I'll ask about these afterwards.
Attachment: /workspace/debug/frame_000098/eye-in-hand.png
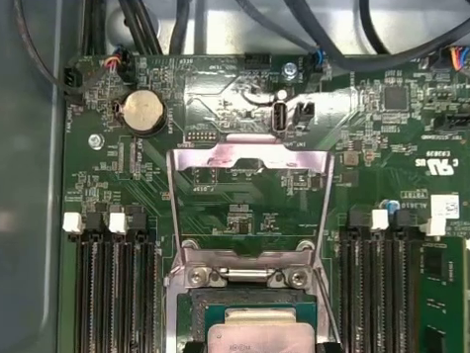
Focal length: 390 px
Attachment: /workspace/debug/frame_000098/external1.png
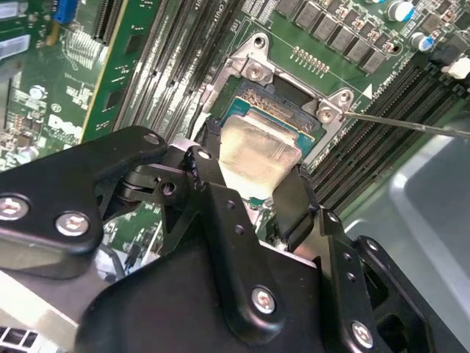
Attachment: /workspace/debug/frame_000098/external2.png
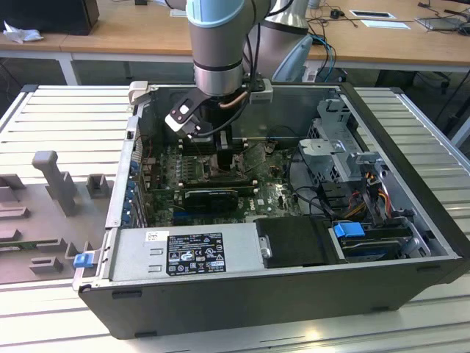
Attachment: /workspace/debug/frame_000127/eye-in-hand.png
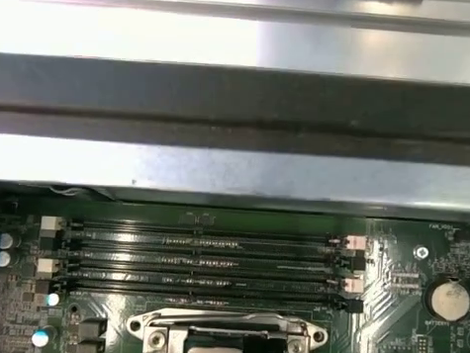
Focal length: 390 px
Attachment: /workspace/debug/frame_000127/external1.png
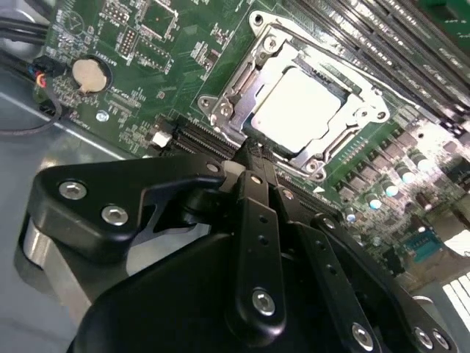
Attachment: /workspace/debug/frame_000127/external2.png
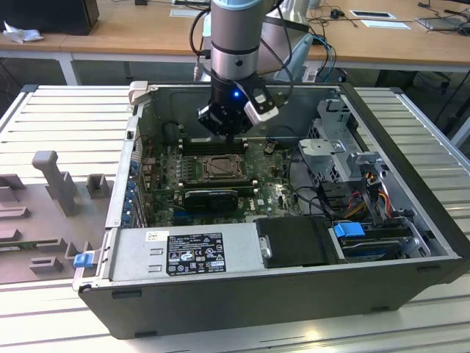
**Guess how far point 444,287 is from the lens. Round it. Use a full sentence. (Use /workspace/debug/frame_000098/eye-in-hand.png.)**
Relative to the camera, point 444,287 sits at a depth of 6 inches.

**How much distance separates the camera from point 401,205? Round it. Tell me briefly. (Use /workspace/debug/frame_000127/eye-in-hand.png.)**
Point 401,205 lies at roughly 5 inches from the camera.

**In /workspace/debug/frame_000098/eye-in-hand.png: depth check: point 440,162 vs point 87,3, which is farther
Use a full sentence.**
In terms of distance to the camera, between point 440,162 and point 87,3 the larger belongs to point 87,3.

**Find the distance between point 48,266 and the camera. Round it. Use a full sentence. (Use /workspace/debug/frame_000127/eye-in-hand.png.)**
The estimated depth of point 48,266 from the camera is 7 inches.

